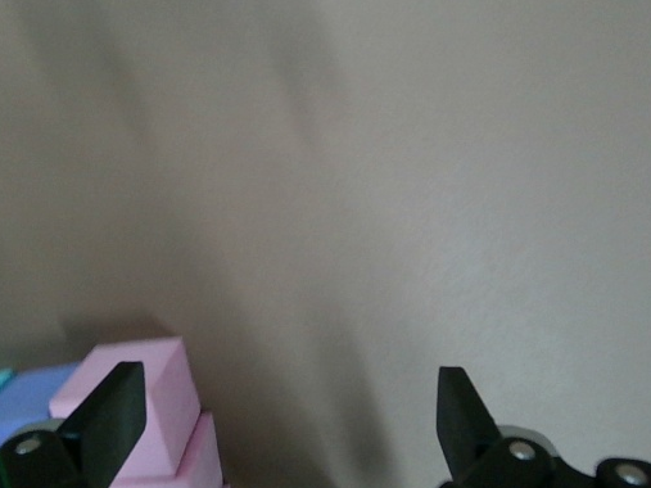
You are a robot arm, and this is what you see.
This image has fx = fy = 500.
If a caption for this image read 'the purple block near (18, 403) is on the right, the pink block near (172, 402) is on the left', would the caption contain an error?
yes

Rotating the image by a full turn, which half holds the purple block near (18, 403), right or left?
left

Suppose the pink block near (172, 402) was the goal and the gripper had been traveling to the left as the camera sees it. Has it stopped short or overshot?
stopped short

